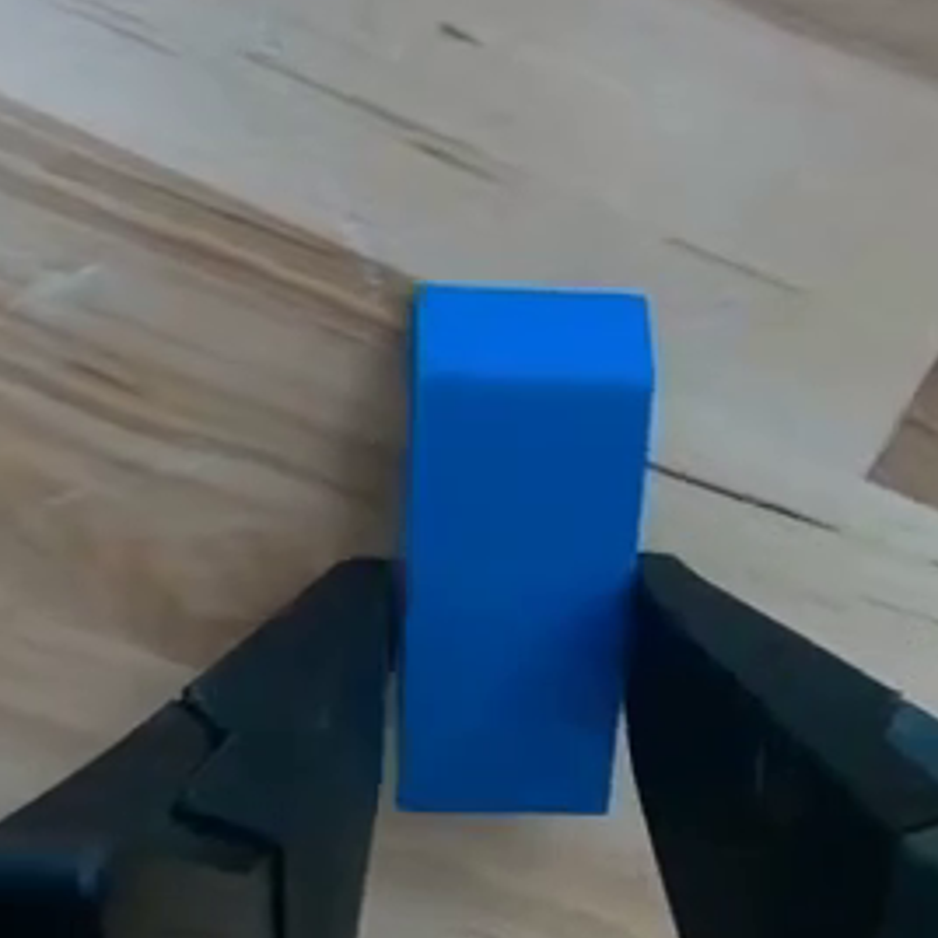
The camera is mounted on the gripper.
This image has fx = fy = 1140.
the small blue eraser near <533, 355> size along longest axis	47 mm
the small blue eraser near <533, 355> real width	19 mm
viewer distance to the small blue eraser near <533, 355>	90 mm
